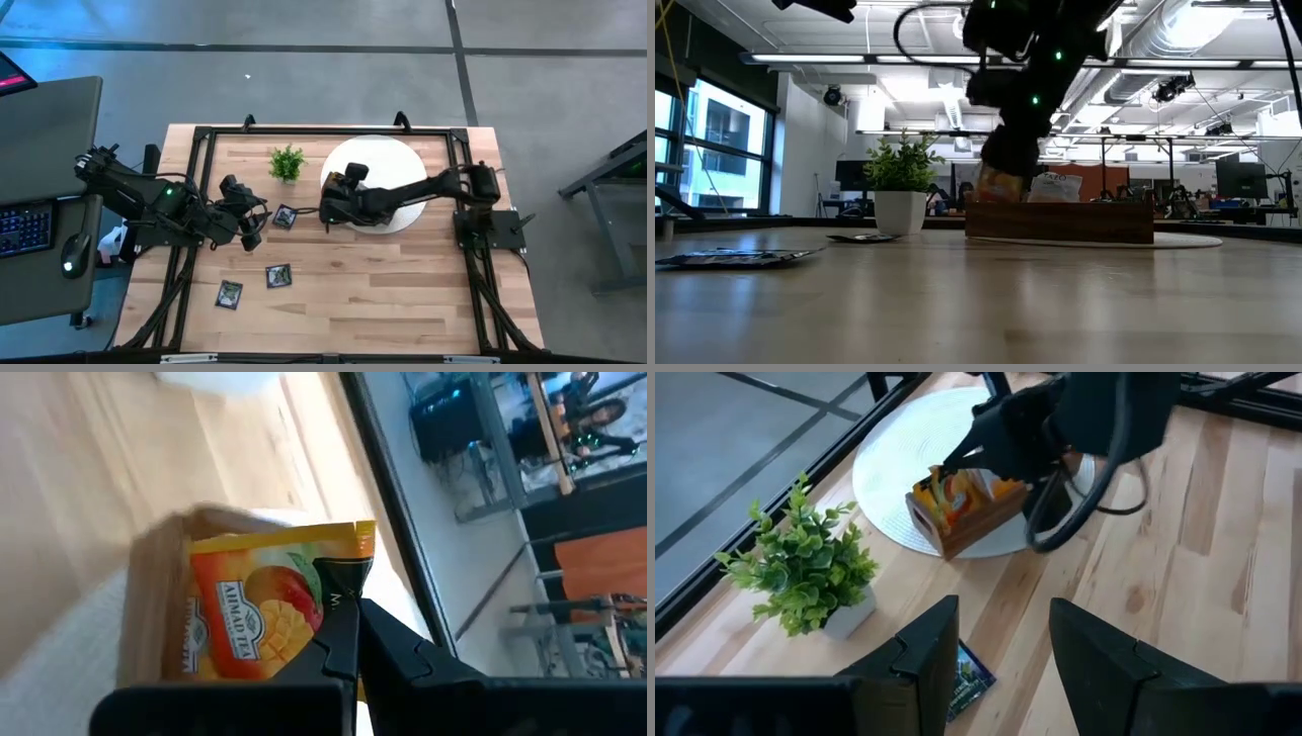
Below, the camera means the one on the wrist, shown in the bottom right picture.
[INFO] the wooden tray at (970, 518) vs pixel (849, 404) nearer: wooden tray at (970, 518)
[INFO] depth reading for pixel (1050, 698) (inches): 13.1
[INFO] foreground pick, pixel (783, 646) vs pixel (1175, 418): pixel (783, 646)
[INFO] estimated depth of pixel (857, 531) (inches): 11.2
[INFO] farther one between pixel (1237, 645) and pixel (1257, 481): pixel (1257, 481)
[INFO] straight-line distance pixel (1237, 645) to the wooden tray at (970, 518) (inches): 12.9
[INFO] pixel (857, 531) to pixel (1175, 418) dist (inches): 22.0
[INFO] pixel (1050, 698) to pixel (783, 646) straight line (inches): 11.9
